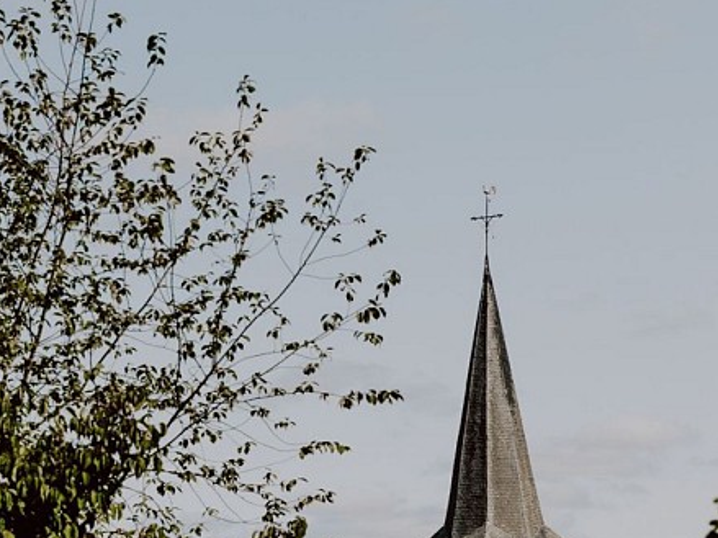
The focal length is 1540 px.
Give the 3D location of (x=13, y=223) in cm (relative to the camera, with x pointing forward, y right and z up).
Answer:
(2206, -497, 66)

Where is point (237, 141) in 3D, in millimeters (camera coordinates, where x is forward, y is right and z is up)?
(22519, -1768, 1863)

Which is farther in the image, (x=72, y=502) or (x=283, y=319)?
(x=283, y=319)

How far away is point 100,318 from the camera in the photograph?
21804mm

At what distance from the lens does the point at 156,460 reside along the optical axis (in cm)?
1916

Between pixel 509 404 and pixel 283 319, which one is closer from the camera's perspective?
pixel 283 319

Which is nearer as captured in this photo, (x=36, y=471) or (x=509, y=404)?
(x=36, y=471)

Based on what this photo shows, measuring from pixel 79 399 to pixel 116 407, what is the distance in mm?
2077

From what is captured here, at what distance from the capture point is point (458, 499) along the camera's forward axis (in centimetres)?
8001

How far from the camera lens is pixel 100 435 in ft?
56.5

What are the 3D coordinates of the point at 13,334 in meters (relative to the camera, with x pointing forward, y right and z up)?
(21.61, -4.88, -0.92)

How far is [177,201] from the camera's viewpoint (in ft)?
73.6

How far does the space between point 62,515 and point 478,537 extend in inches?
2494

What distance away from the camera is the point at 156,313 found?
22.1 m

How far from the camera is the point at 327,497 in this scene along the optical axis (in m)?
21.7

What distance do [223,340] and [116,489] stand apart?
15.9 ft

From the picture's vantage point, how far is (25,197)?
22.1 metres

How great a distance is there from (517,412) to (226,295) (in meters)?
59.3

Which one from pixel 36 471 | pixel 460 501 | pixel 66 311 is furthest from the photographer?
pixel 460 501

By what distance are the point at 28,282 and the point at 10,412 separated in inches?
181

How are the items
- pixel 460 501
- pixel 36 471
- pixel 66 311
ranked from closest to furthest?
pixel 36 471
pixel 66 311
pixel 460 501

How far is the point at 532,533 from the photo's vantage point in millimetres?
79134

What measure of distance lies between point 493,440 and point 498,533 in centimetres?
474
